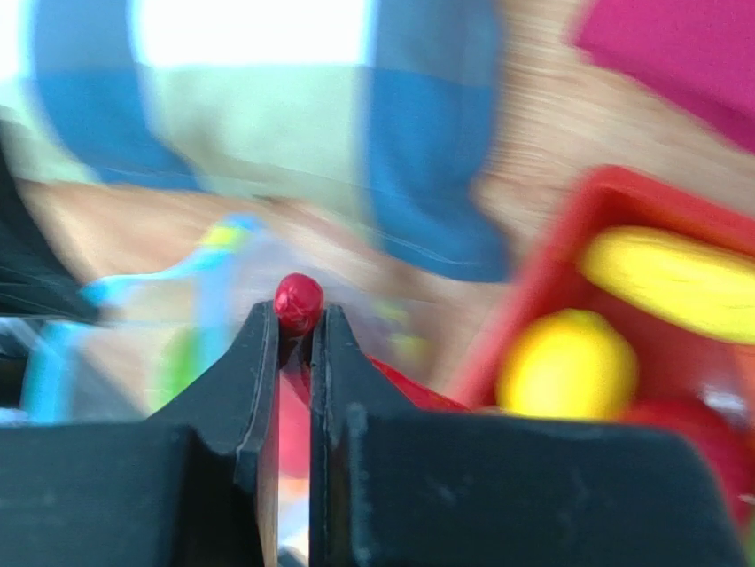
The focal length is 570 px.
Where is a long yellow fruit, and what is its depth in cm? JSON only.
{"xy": [688, 281], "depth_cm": 32.3}
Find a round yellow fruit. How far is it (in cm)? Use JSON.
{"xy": [567, 379], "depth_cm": 34.9}
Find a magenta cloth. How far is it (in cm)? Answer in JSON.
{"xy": [728, 19], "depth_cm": 34.7}
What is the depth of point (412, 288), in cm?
47.5
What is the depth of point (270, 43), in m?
0.408
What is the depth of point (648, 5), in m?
0.371
